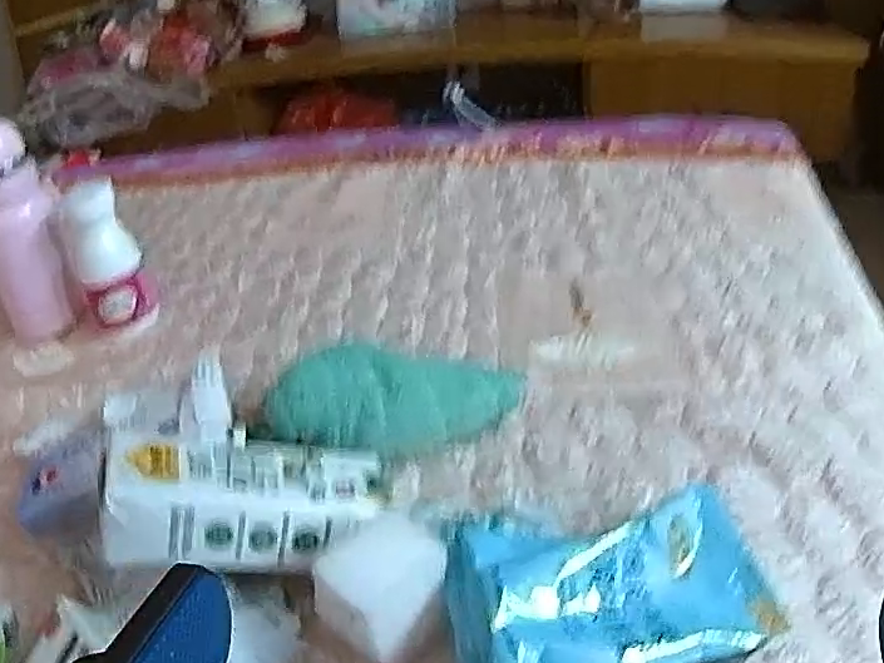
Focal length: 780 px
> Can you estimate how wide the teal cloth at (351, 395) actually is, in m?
0.050 m.
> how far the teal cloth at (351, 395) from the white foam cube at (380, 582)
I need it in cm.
12.4 cm.
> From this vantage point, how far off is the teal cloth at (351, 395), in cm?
35.2 cm.
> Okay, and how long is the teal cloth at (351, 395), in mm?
107 mm.
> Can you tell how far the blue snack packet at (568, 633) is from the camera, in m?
0.245 m.
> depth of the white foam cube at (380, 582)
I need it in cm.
24.7 cm.
